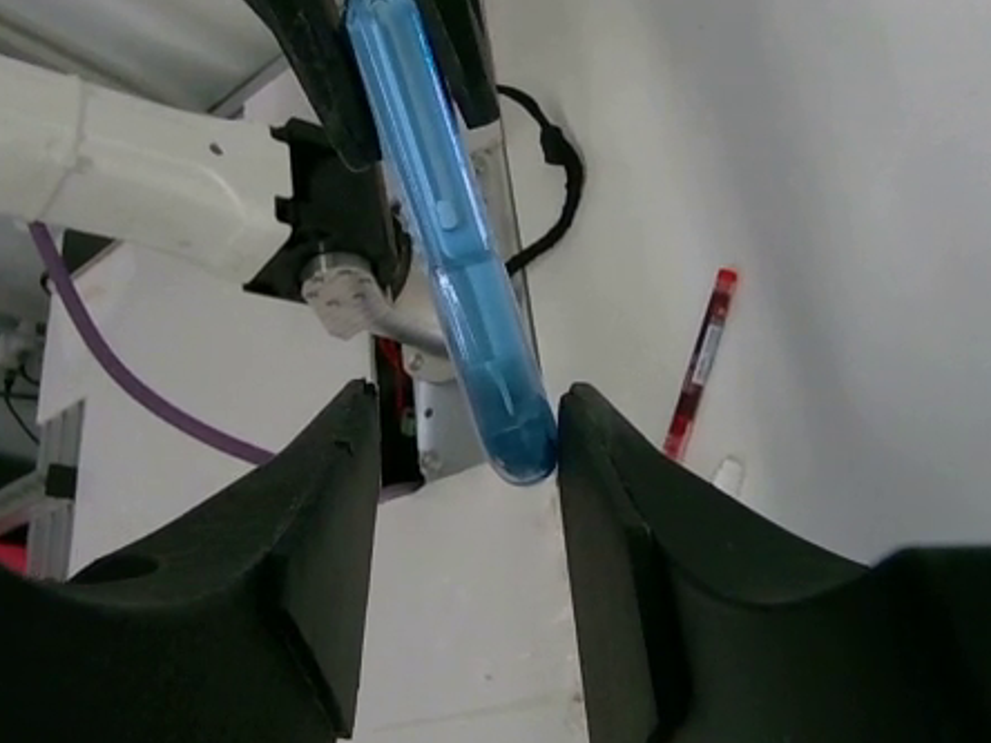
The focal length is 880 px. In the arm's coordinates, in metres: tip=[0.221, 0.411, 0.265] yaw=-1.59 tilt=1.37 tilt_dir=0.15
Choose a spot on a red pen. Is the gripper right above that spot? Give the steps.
Red pen: pixel (708, 340)
Spot straight below the gripper: (923, 564)
Gap right in the image: about -0.073 m
Gap up in the image: about 0.112 m
Image right, in the arm's axes = (cos(yaw), sin(yaw)) = (cos(-1.59), sin(-1.59)) = (-0.019, -1.000)
Image up, in the arm's axes = (-sin(yaw), cos(yaw)) = (1.000, -0.019)
Move = gap right * image right + gap up * image up = -0.073 * (-0.019, -1.000) + 0.112 * (1.000, -0.019) = (0.113, 0.071) m
New position = tip + move = (0.221, 0.411) + (0.113, 0.071) = (0.334, 0.482) m
Distance to move = sqrt(0.113^2 + 0.071^2) = 0.133 m
Lined up (within 0.02 m)? 0.133 >= 0.02, so no
